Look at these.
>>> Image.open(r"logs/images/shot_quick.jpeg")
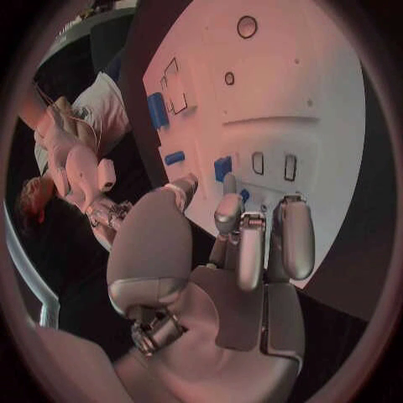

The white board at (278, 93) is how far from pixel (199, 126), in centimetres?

about 11.6 centimetres

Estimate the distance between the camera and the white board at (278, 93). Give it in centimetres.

about 7.5 centimetres

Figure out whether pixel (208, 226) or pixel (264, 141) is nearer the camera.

pixel (264, 141)

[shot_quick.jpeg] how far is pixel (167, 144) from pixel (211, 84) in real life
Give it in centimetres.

about 15.3 centimetres

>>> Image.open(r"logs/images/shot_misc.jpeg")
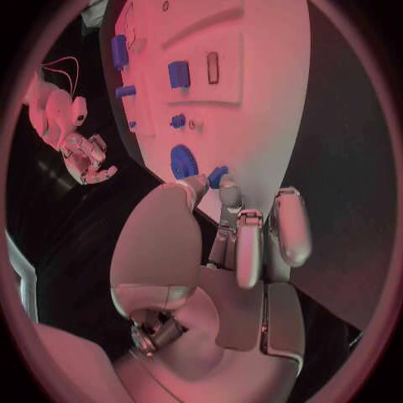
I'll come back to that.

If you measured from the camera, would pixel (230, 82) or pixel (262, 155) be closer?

pixel (230, 82)

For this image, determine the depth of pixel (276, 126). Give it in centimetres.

about 9.3 centimetres

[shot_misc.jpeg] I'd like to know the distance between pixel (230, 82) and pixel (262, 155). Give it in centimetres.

about 7.6 centimetres

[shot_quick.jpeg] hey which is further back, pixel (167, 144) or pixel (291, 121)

pixel (167, 144)

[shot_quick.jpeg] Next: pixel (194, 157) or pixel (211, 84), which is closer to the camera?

pixel (211, 84)

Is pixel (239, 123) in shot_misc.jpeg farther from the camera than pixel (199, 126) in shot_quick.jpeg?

no

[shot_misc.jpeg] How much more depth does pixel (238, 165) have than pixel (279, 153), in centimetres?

about 4.3 centimetres

